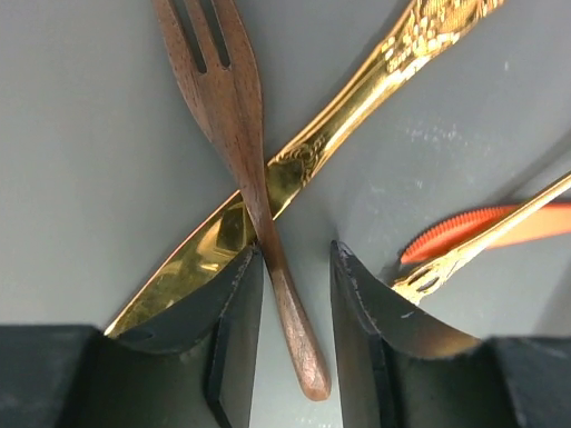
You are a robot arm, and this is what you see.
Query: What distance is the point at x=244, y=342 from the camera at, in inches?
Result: 3.9 inches or so.
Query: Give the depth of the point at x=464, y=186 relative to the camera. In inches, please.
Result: I'd say 5.5 inches.
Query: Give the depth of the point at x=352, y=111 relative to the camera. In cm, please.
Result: Somewhere near 12.7 centimeters.
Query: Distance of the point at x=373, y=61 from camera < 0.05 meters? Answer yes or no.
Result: No.
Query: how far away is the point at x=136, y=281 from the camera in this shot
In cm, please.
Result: That's 15.7 centimeters.
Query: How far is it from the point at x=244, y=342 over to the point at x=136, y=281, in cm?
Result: Somewhere around 7.3 centimeters.
